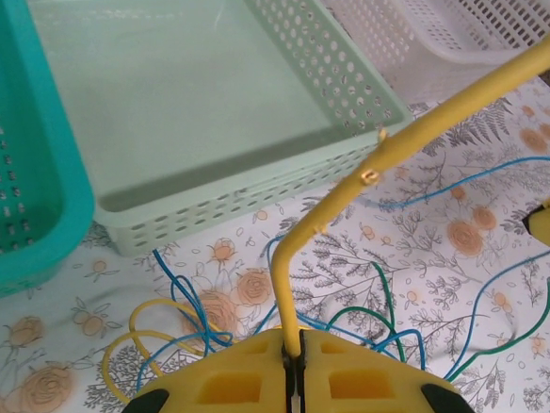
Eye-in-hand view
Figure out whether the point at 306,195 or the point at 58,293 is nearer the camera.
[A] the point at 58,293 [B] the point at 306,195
A

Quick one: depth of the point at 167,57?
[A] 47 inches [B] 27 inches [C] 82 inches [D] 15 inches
D

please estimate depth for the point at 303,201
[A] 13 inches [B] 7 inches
A

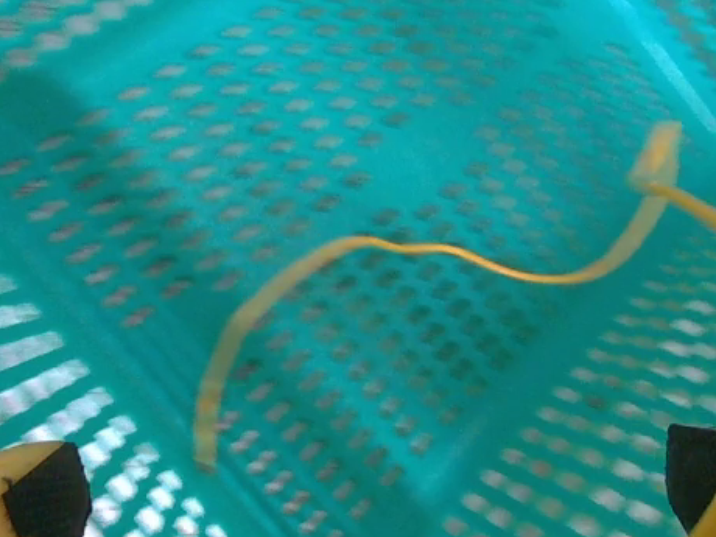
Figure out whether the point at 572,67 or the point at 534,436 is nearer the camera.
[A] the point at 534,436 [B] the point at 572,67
A

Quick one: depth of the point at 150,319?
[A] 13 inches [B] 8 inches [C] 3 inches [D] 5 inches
B

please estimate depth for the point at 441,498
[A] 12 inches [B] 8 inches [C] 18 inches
B

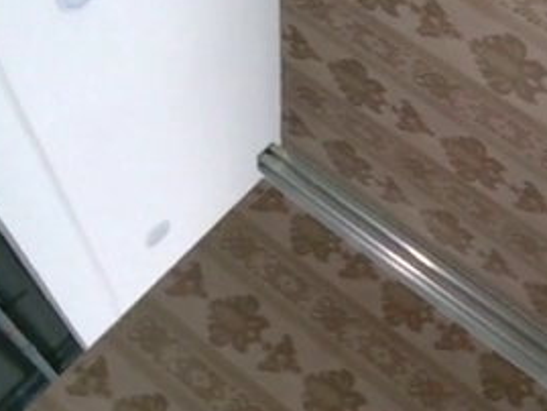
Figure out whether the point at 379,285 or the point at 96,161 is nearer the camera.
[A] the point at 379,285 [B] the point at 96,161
A

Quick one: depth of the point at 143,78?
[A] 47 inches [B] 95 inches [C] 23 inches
B

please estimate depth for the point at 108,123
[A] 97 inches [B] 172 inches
A

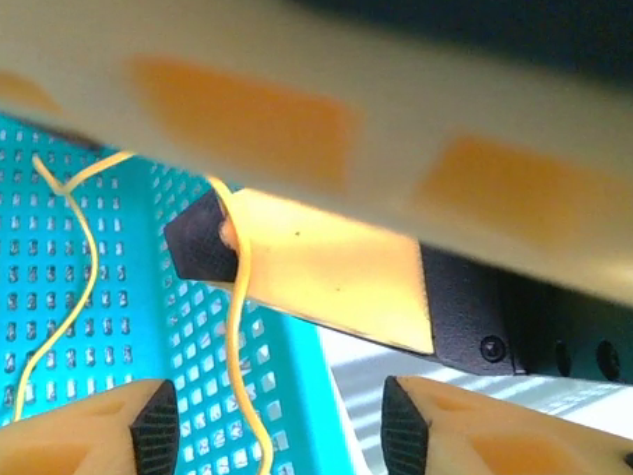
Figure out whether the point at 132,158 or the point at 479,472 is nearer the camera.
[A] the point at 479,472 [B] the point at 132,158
A

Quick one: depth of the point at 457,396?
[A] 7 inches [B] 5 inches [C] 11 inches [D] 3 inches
D

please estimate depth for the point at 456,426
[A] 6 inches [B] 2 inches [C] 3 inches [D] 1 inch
C

